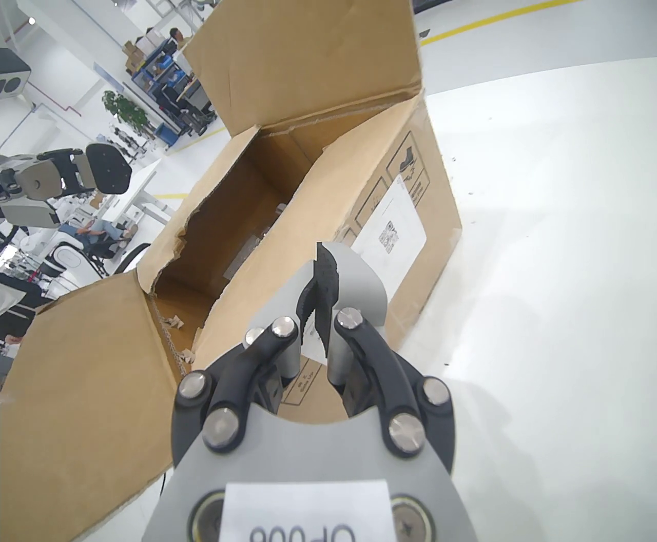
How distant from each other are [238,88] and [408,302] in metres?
0.29

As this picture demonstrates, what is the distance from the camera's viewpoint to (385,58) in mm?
148

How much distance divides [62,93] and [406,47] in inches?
300.25

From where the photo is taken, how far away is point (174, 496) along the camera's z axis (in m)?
0.05

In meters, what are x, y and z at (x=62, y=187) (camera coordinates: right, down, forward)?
(-0.283, -0.084, 0.251)

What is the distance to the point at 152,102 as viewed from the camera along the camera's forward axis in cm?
458.5

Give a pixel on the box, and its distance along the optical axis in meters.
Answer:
(410, 206), 0.180 meters

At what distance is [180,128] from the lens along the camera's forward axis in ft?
16.30

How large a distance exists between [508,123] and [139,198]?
7.182ft

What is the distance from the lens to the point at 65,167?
24.4 cm

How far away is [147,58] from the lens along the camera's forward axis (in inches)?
164.54

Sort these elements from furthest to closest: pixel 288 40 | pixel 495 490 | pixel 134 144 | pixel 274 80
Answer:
pixel 134 144 → pixel 274 80 → pixel 288 40 → pixel 495 490

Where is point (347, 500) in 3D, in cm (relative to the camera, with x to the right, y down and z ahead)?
(0.5, 4.7, 4.6)

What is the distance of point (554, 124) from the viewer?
252mm

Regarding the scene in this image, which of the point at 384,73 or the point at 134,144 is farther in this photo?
the point at 134,144

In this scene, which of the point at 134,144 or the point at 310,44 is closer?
the point at 310,44

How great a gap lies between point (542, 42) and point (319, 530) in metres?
1.94

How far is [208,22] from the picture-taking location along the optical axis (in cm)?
22.5
